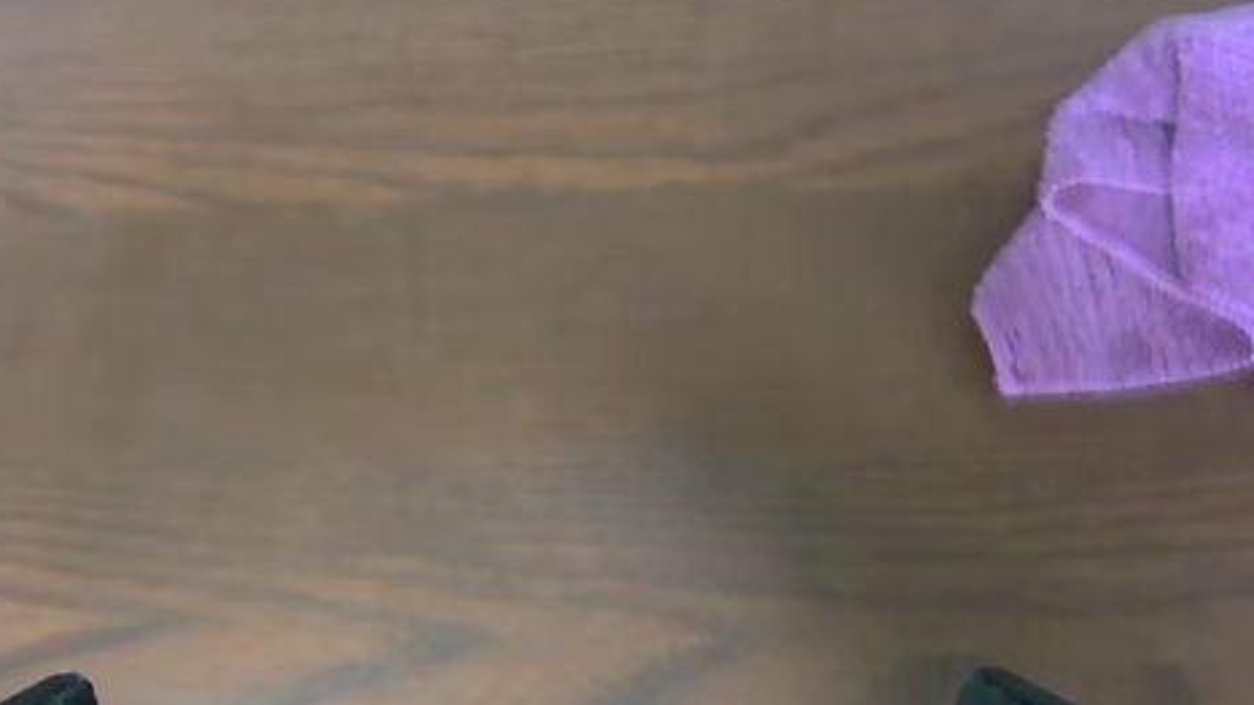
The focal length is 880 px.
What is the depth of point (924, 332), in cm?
31.4
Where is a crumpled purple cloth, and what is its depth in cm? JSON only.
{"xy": [1249, 208], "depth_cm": 28.8}
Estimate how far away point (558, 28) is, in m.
0.395
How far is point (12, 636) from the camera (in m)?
0.315
